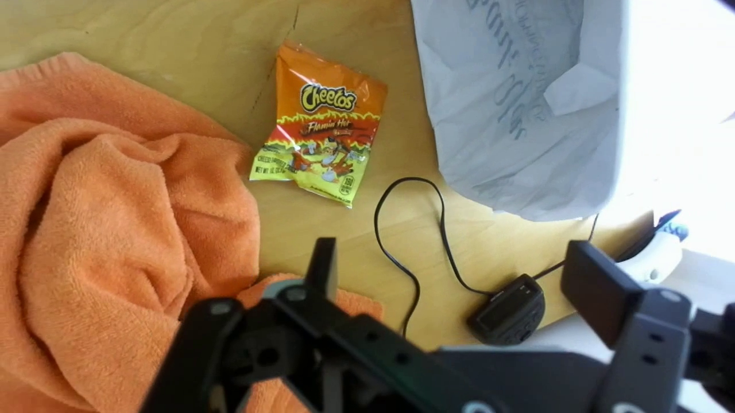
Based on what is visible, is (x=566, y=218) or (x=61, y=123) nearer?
(x=61, y=123)

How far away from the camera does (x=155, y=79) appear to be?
34.9 cm

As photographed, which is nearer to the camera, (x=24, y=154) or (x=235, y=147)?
(x=24, y=154)

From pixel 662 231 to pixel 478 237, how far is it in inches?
11.66

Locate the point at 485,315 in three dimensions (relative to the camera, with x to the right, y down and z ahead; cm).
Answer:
(13.9, 13.0, 50.9)

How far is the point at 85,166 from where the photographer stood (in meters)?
0.28

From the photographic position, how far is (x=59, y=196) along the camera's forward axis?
26.6 cm

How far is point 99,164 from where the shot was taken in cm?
28.5

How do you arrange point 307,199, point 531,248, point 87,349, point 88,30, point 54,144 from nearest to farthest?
point 87,349, point 54,144, point 88,30, point 307,199, point 531,248

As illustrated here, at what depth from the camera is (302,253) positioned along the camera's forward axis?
1.410ft

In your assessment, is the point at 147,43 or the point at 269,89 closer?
the point at 147,43

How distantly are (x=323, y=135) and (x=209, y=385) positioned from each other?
308 millimetres

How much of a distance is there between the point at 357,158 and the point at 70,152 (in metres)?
0.23

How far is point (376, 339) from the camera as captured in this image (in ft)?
0.29

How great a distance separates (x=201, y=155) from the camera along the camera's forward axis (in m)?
0.34

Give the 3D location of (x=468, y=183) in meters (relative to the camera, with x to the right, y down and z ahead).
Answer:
(0.103, -0.025, 0.445)

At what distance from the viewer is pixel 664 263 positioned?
1.835 feet

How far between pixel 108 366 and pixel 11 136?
0.19 meters

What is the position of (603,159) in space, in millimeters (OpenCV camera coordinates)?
(200, -41, 361)

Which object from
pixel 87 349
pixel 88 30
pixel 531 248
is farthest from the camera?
pixel 531 248

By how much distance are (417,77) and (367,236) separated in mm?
175

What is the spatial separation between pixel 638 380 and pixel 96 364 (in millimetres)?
288

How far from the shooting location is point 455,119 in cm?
45.0
